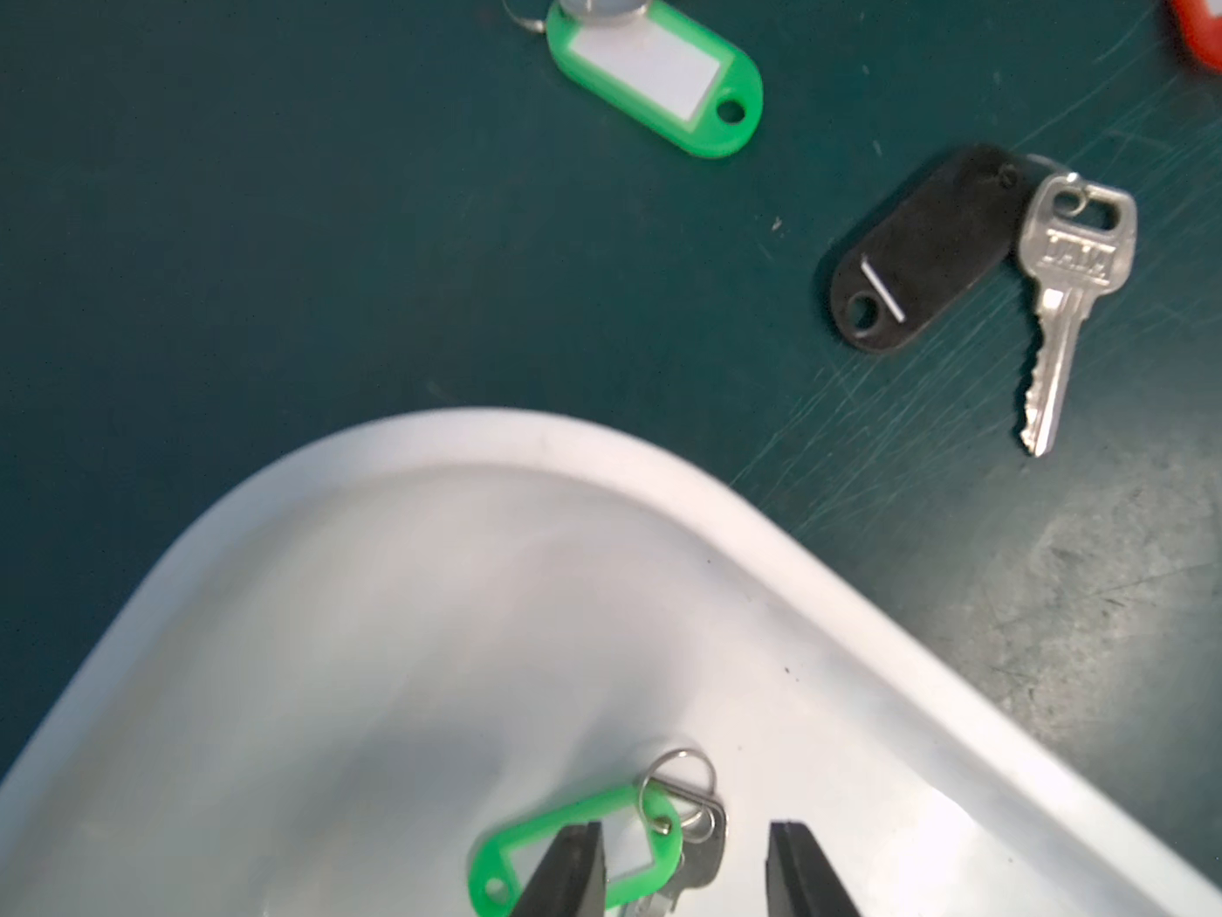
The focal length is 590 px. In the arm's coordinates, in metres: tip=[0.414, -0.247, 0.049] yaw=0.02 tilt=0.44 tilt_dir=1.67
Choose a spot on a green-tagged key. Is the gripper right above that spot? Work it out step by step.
Green-tagged key: at (656, 66)
Going straight down, the gripper lands at: (690, 747)
Offset right in the image ≈ -0.006 m
Offset up in the image ≈ 0.129 m
Image right, in the arm's axes = (cos(yaw), sin(yaw)) = (cos(0.02), sin(0.02)) = (1.000, 0.020)
Image up, in the arm's axes = (-sin(yaw), cos(yaw)) = (-0.020, 1.000)
Move = offset right × image right + offset up × image up = -0.006 × (1.000, 0.020) + 0.129 × (-0.020, 1.000) = (-0.009, 0.129) m
Goal = tip + move = (0.414, -0.247) + (-0.009, 0.129) = (0.405, -0.118) m
Length of the move = √((-0.009)² + 0.129²) = 0.129 m
Lined up (within 0.02 m)? 0.129 ≥ 0.02, so no
